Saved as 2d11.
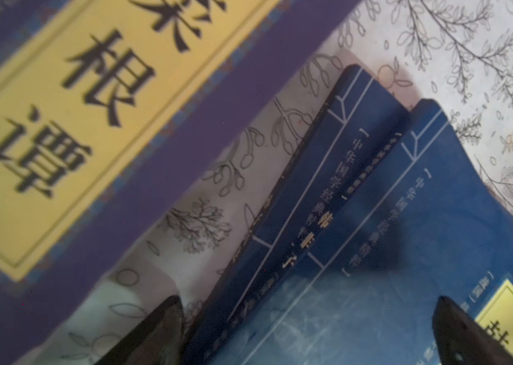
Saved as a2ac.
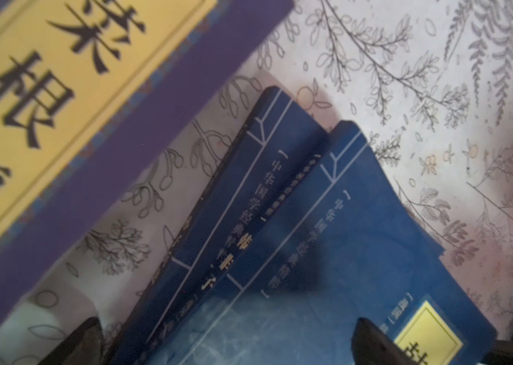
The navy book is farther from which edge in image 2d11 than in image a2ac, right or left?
Left

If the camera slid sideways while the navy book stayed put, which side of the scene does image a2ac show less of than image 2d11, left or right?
Left

